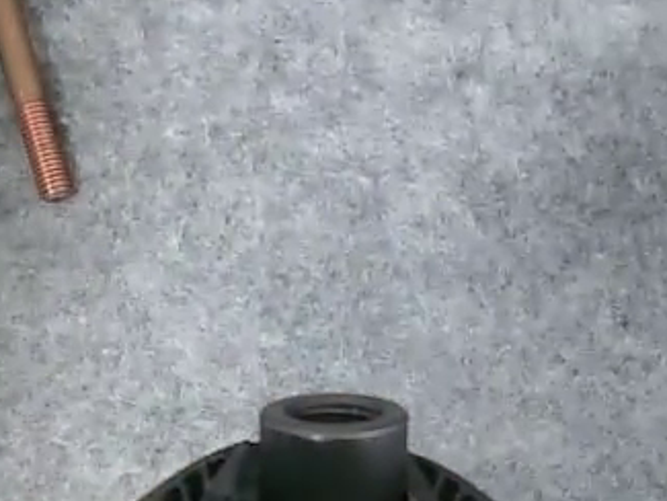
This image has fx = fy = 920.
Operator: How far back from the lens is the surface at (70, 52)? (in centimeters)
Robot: Approx. 27.4 centimeters.
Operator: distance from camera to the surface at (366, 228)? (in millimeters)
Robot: Approx. 259 millimeters.
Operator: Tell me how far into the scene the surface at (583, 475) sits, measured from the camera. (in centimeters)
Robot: Approx. 24.5 centimeters.
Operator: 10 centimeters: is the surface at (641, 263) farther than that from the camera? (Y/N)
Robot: Y.
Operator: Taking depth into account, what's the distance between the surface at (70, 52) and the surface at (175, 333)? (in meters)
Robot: Approx. 0.086 meters.
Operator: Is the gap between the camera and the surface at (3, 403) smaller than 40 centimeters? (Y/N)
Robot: Y.
